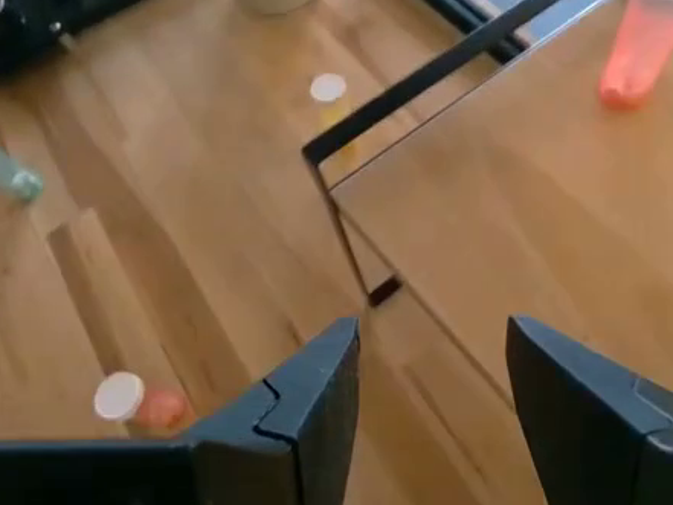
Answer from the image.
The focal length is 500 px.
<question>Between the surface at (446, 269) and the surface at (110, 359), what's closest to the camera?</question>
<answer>The surface at (446, 269)</answer>
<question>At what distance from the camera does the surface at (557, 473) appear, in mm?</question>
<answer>78 mm</answer>
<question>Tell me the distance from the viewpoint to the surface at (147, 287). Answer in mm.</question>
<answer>401 mm</answer>
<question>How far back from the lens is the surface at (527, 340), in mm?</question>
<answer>89 mm</answer>
